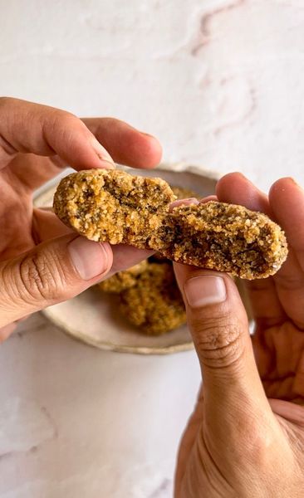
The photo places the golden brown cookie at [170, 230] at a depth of 28.5 centimetres.
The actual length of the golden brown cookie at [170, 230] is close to 8.5 centimetres.
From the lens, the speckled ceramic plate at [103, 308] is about 39.1 centimetres away.
